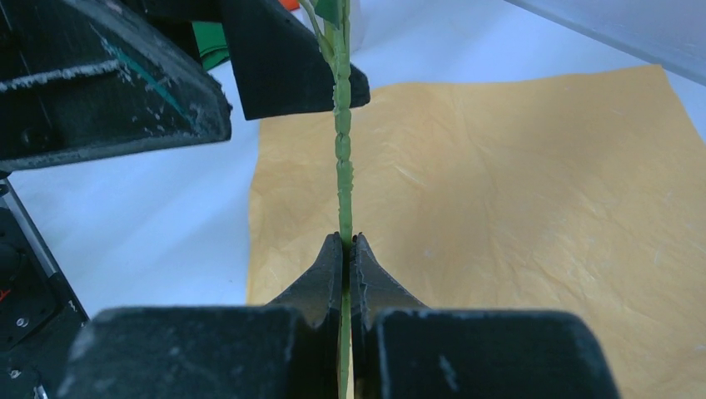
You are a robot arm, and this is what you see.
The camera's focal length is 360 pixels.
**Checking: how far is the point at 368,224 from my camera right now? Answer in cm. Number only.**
39.9

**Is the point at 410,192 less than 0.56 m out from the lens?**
yep

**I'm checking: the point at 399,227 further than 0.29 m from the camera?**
yep

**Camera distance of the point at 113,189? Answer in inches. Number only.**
18.9

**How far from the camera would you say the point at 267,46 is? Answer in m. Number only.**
0.174

